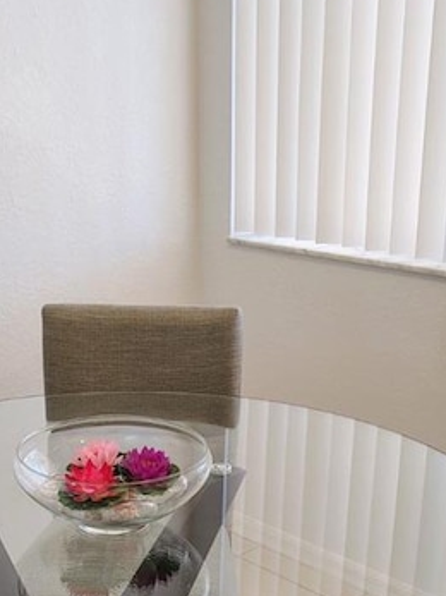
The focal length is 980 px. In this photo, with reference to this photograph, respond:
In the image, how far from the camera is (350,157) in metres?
2.76

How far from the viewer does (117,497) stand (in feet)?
5.04

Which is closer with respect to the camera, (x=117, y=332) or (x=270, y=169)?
(x=117, y=332)

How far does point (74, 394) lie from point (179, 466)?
0.66m

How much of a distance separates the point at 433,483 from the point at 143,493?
1.99ft

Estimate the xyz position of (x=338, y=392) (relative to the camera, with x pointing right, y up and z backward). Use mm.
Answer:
(337, -280, -2888)

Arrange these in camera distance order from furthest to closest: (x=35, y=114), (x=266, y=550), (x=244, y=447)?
1. (x=35, y=114)
2. (x=244, y=447)
3. (x=266, y=550)

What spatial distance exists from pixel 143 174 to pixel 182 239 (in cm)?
27

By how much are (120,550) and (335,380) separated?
1412mm

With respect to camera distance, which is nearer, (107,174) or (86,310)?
(86,310)

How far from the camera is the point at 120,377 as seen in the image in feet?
7.65

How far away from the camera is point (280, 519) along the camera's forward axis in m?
1.76

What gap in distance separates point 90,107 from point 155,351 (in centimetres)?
89

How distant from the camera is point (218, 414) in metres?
2.15

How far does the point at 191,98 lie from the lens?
3.13m

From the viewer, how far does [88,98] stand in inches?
112

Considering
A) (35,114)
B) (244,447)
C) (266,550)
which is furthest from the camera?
(35,114)

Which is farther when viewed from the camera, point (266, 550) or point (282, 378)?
point (282, 378)

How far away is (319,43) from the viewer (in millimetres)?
2793

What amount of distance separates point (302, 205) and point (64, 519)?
151 centimetres

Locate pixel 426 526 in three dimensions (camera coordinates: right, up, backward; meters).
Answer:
(0.36, -0.40, -1.73)

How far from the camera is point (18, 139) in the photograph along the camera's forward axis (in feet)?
8.90

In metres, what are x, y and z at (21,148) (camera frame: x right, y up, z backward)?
(-0.56, 0.41, -2.72)
